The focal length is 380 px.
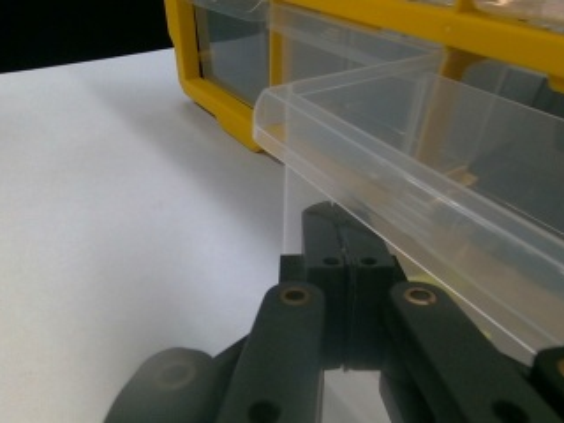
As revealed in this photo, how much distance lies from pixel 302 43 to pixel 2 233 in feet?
0.660

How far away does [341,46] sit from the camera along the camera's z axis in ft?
0.617

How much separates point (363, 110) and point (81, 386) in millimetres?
145

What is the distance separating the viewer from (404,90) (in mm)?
137

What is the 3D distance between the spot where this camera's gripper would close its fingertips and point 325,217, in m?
0.017

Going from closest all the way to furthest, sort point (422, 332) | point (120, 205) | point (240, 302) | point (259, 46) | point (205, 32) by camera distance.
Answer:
point (422, 332) < point (240, 302) < point (120, 205) < point (259, 46) < point (205, 32)

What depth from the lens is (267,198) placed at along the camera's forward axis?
0.246 meters

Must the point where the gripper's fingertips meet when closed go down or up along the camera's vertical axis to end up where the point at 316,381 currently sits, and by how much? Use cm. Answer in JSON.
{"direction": "down", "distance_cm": 1.7}

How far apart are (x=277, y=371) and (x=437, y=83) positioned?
14.0 cm

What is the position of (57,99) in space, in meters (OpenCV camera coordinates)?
(-0.210, -0.105, 0.366)

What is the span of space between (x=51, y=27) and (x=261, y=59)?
22.36 inches

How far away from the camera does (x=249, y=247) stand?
0.687ft

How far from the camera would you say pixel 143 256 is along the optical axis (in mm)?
204

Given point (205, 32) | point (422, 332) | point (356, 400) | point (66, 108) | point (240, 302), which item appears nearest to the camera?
point (422, 332)

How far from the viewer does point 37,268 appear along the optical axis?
19.7 centimetres

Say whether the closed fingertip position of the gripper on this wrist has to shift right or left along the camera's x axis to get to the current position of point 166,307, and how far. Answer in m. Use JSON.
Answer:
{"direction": "left", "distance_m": 0.067}

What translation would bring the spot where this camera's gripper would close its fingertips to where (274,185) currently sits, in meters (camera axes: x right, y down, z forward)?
(-0.019, -0.023, 0.145)

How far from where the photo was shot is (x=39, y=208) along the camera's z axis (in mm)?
235

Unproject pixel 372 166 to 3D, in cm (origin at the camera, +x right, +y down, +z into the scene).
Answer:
(1.8, -0.9, 7.6)

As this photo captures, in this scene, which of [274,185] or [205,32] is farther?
[205,32]

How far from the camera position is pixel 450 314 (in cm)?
6.3

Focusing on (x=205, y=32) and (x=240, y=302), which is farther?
(x=205, y=32)

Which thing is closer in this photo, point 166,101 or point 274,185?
point 274,185

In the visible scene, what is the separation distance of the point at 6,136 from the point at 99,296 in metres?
0.204

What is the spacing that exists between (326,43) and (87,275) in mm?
168

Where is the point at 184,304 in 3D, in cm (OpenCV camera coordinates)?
(-4.5, 4.3, 18.0)

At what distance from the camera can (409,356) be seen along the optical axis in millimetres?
60
